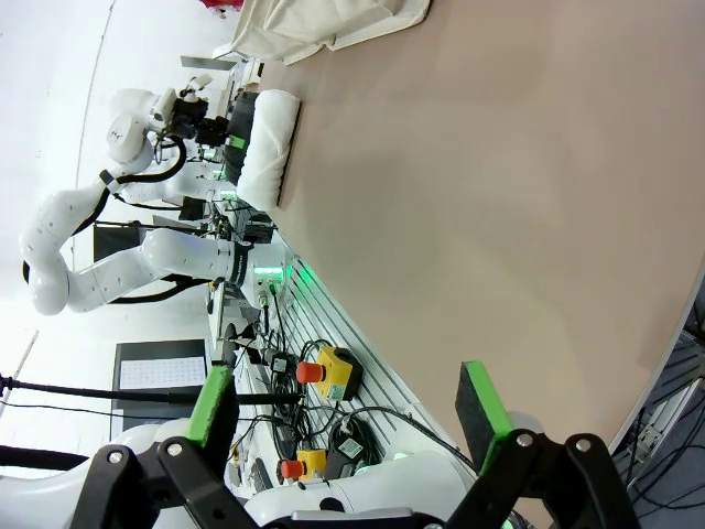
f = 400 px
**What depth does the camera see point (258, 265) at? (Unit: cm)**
106.2 centimetres.

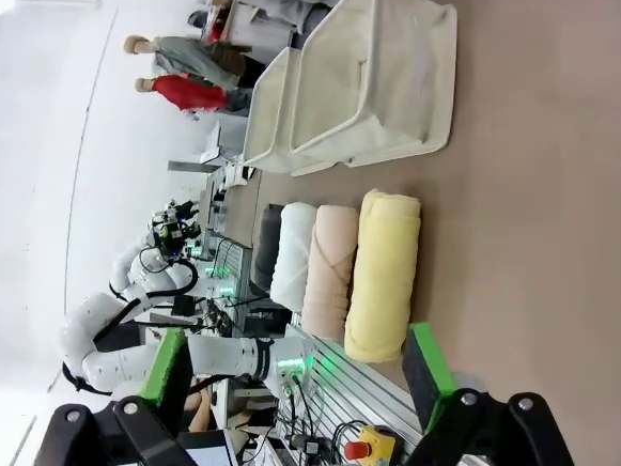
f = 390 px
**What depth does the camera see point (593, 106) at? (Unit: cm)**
26.9 centimetres.

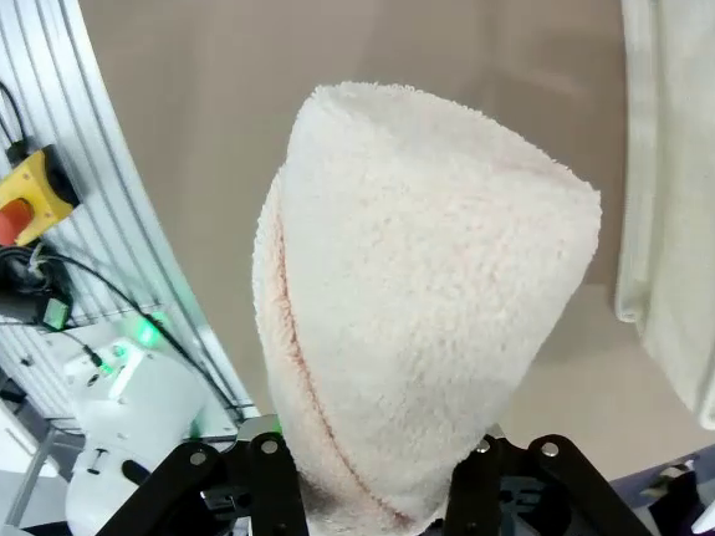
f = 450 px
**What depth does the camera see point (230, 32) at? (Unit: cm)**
22.2 centimetres.

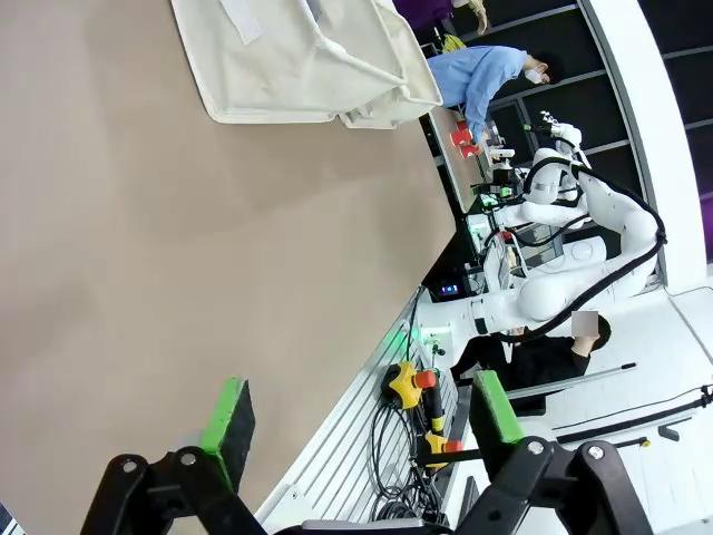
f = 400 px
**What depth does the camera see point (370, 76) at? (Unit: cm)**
41.2 centimetres.

